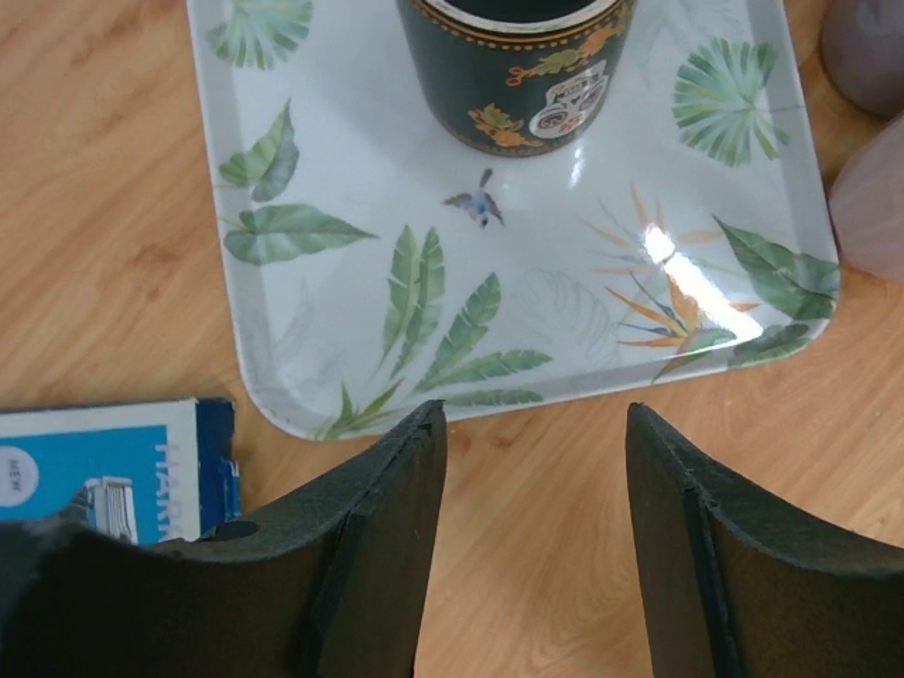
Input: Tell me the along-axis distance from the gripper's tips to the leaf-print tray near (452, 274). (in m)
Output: 0.150
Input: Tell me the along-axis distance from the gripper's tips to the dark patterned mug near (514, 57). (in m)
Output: 0.140
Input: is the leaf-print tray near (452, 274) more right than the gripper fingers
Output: no
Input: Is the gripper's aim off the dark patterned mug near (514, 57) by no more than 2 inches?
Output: yes
